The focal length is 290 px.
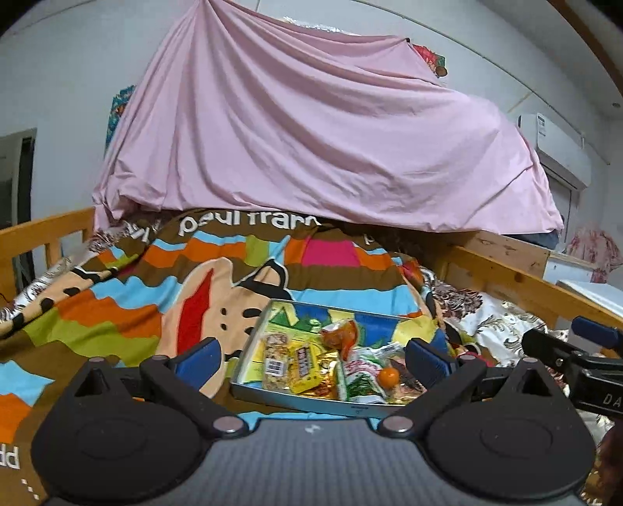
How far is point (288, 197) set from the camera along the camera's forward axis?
0.785 meters

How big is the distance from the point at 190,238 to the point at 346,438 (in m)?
0.660

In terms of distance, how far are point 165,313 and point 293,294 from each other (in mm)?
275

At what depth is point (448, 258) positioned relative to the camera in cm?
85.1

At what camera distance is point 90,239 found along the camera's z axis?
1.903 ft

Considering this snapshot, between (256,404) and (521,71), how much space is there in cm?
210.0

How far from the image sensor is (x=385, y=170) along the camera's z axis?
0.745 metres

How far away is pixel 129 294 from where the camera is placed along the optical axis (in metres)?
0.444

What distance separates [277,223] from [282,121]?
0.332 metres

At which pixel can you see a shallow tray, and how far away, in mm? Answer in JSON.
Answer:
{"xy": [312, 405], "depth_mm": 362}

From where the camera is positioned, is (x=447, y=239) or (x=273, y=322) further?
(x=447, y=239)

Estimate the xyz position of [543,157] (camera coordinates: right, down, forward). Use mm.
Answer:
(1283, -631, 1133)

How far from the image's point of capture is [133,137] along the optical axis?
2.318ft

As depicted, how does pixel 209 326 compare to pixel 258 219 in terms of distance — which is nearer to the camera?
pixel 209 326

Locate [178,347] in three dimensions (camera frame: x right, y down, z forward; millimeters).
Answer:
(-216, 124, 413)

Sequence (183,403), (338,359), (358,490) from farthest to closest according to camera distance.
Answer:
(338,359), (183,403), (358,490)

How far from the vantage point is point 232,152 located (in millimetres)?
803

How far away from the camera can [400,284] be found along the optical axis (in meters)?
0.689
